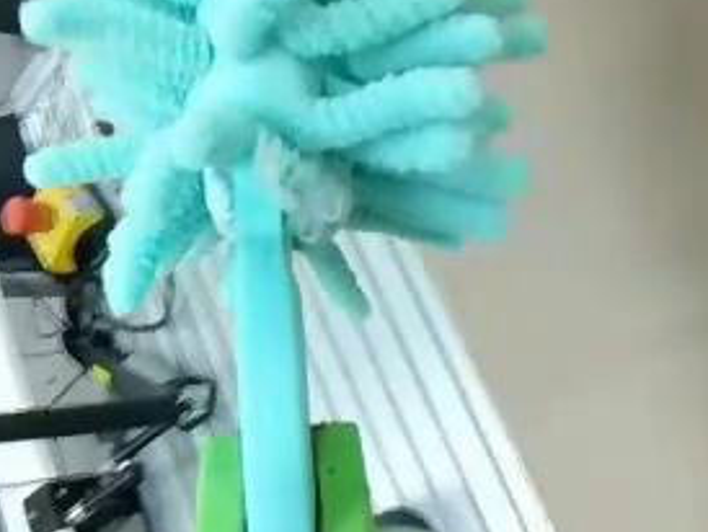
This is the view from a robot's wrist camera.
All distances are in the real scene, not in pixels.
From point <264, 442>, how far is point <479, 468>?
463 mm.

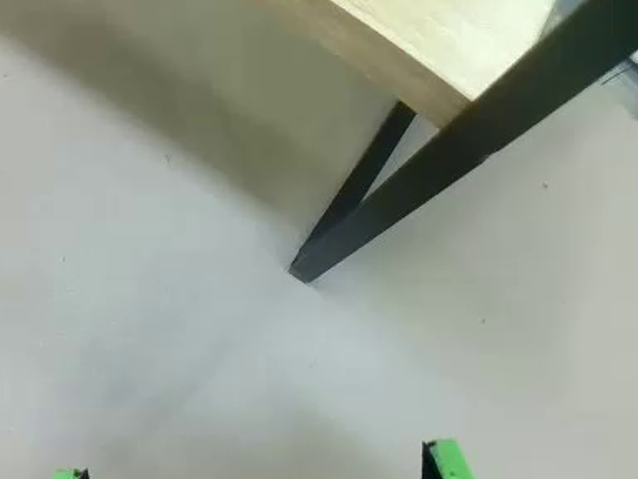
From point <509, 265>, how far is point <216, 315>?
138 mm.

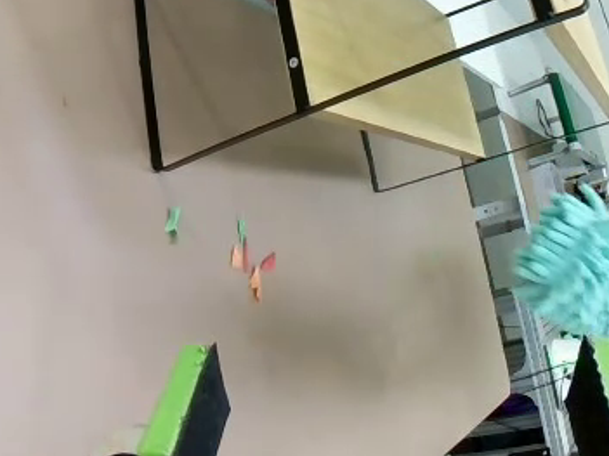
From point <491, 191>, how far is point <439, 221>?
1407 mm.

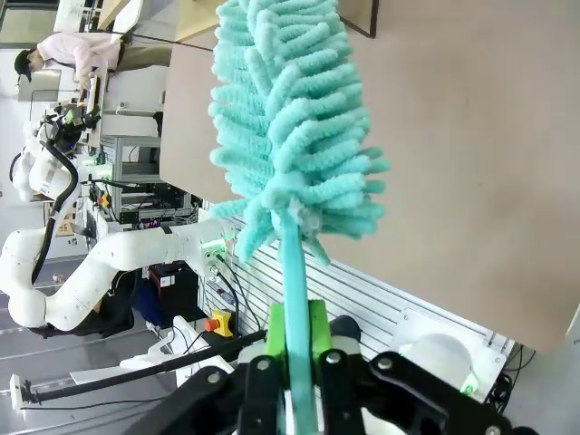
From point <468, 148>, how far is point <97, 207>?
2575 mm.

